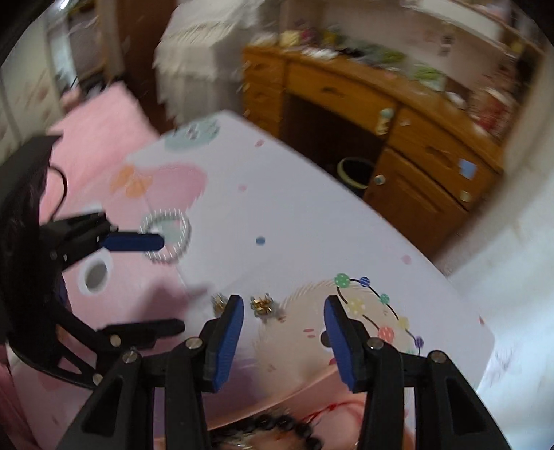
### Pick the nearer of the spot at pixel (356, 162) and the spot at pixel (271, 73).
spot at pixel (271, 73)

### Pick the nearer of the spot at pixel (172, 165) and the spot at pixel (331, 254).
spot at pixel (331, 254)

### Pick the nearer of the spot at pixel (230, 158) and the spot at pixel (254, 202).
spot at pixel (254, 202)

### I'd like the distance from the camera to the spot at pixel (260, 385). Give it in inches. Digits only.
6.3

